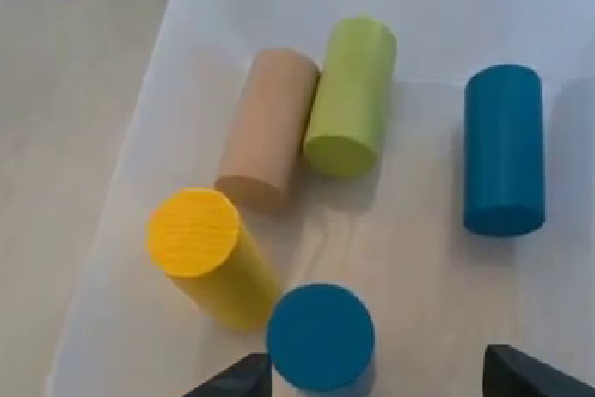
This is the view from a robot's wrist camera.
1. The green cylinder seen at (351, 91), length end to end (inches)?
2.6 inches
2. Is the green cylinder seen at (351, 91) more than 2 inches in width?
No
